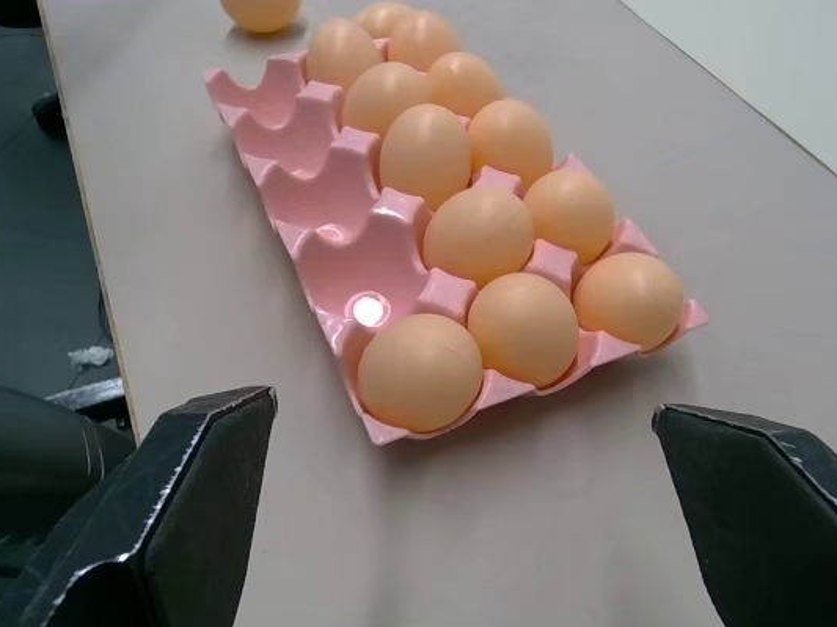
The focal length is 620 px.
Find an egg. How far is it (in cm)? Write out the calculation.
Pixel: (420, 368)
Endpoints: (361, 355), (479, 388)
Span in pixels = √((479 − 361)² + (388 − 355)²) = 123 px
Physical span ≈ 4.0 cm
Depth = focal length × physical span / span in pixels = 620 × 4.0 / 123 = 20.2 cm
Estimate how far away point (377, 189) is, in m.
0.27
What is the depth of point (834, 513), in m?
0.06
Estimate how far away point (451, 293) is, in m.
0.22
